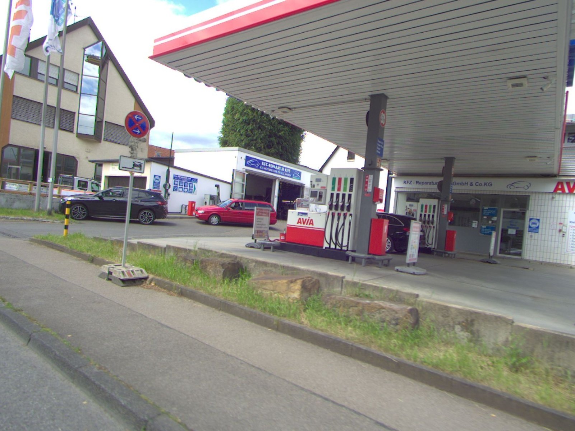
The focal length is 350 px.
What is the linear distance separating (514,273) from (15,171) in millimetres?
28721

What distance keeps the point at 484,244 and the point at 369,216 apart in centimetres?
1117

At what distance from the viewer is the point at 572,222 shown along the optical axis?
47.5 ft

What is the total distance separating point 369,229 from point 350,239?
1.67 feet

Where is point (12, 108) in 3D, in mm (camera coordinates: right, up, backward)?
(-17772, 6644, -24175)

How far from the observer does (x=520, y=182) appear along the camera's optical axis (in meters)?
15.7

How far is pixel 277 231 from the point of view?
802 inches

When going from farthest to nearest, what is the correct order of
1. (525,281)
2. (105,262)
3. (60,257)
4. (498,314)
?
(525,281) → (60,257) → (105,262) → (498,314)

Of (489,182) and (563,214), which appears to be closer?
(563,214)

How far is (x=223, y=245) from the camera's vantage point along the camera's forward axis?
1046cm

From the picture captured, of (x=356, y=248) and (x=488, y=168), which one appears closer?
(x=356, y=248)

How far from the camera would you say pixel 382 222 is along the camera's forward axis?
319 inches

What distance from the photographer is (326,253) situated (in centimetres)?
870

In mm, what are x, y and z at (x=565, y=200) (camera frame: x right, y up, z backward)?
(11960, 619, -14671)

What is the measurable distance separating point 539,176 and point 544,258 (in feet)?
11.6

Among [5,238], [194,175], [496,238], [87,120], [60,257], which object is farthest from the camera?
[87,120]

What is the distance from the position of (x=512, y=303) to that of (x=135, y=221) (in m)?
15.9

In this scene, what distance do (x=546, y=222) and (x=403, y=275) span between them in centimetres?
1200

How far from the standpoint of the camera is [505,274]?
9157 mm

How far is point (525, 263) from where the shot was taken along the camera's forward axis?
14404mm

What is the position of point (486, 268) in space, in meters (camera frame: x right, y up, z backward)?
(6.22, -1.58, -10.72)

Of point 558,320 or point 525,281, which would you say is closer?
point 558,320

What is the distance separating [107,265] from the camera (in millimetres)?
6765
